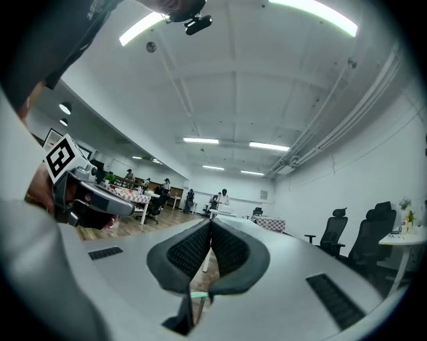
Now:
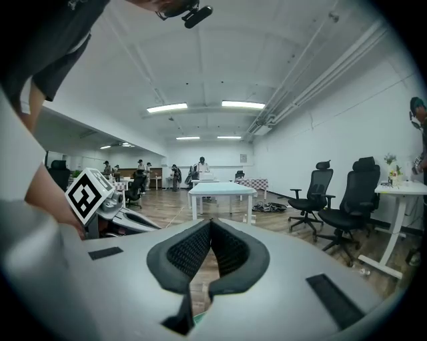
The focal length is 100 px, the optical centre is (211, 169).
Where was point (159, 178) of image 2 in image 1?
[178, 198]
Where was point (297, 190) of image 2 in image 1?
[311, 237]
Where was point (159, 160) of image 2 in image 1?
[183, 181]
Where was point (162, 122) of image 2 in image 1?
[193, 149]
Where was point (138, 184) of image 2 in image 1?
[161, 201]
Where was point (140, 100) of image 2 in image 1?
[178, 129]
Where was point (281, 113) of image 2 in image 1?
[304, 155]
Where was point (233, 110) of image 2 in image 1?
[259, 149]
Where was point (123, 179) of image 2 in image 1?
[147, 192]
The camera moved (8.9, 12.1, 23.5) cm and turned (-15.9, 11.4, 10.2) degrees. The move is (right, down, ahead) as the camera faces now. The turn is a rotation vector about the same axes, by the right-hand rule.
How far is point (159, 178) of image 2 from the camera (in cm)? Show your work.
Match in image 1: (178, 198)
Lens distortion: small
With the camera's turn undone = (178, 198) rotated by (15.9, -11.4, -10.2) degrees = (160, 178)
Disparity in x = 160 - 159 = 1 px, too small to triangulate
Depth by eye ≈ 583.1 cm
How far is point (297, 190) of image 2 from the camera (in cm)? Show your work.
Match in image 1: (311, 237)
Lens distortion: too large to triangulate
Depth by eye ≈ 154.1 cm
